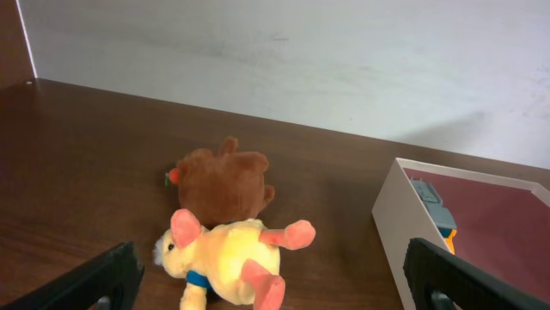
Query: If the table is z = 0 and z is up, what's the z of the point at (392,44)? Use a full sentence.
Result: The point at (392,44) is 197 mm above the table.
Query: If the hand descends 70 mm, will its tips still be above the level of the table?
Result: Yes
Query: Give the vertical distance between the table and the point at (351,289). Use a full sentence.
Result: Relative to the table, the height of the point at (351,289) is 0 mm.
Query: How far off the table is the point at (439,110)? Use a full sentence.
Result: Relative to the table, the height of the point at (439,110) is 87 mm.
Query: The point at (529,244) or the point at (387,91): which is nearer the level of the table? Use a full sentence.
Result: Of the point at (529,244) and the point at (387,91), the point at (529,244) is lower.
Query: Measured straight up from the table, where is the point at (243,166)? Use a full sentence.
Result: Measured up from the table, the point at (243,166) is at 81 mm.
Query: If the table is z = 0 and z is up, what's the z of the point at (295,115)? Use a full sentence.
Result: The point at (295,115) is 19 mm above the table.
